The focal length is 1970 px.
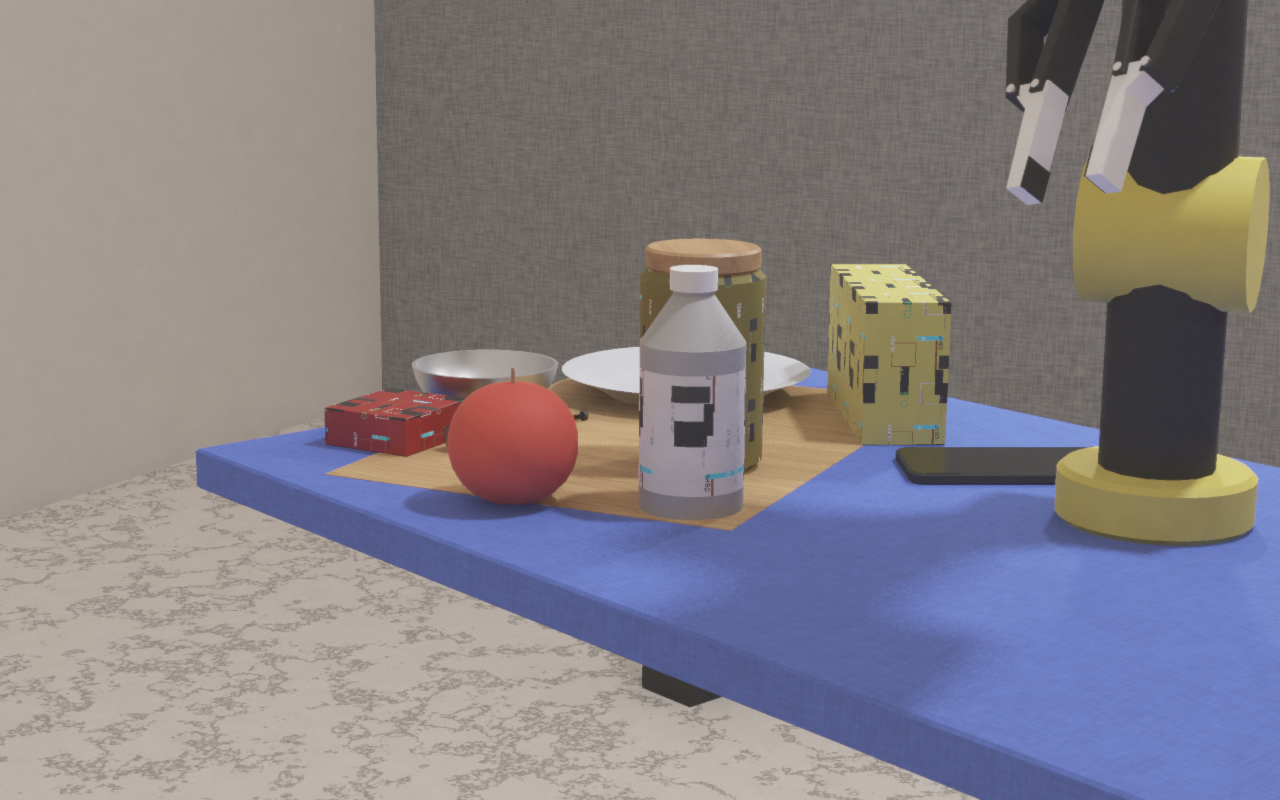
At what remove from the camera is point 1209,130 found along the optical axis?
45.52 inches

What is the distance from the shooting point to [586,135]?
5.398 m

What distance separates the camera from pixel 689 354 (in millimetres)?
1213

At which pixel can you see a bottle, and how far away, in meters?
(692,404), 1.220 meters

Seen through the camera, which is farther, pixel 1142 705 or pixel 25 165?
pixel 25 165

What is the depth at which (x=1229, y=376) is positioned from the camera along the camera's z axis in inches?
185.03

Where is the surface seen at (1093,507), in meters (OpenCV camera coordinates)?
(0.277, 0.066, 1.205)

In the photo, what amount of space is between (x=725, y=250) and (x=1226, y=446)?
3.677 metres

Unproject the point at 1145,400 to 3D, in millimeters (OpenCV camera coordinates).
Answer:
(307, 0, 1199)

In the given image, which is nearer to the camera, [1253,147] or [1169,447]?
[1169,447]

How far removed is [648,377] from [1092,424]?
381.6cm

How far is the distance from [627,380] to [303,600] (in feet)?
8.267

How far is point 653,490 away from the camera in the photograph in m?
1.242

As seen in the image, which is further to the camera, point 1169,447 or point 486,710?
point 486,710

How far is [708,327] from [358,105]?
455.9 centimetres

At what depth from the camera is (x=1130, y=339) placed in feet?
3.930

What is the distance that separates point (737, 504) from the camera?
4.105ft

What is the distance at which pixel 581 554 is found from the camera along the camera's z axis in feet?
3.818
